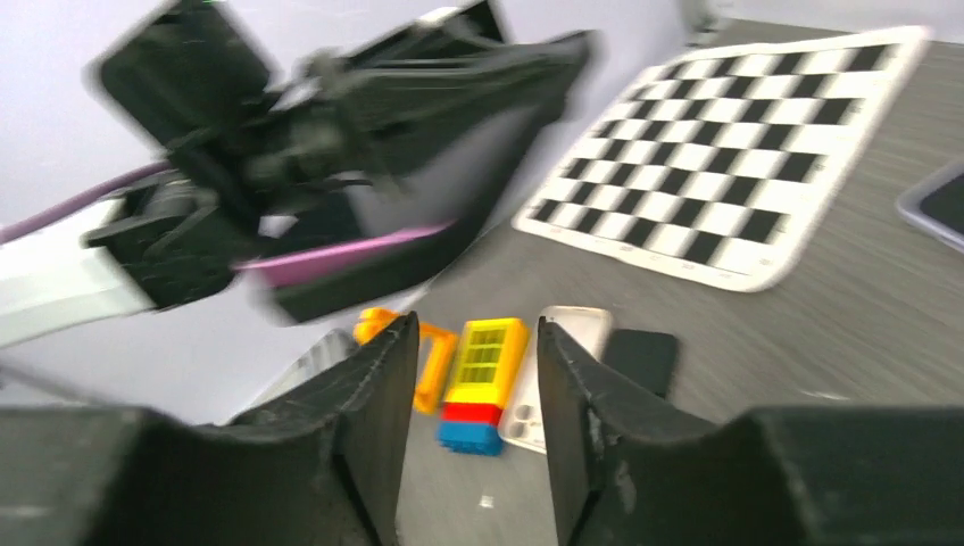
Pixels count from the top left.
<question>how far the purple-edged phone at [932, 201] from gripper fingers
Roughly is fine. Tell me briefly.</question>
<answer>The gap is 0.43m.</answer>
